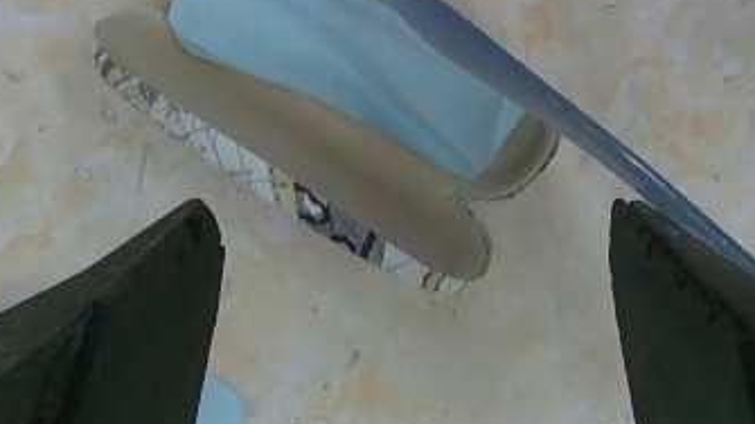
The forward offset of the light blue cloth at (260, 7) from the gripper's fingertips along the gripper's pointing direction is 164mm.
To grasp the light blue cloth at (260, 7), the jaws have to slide left.
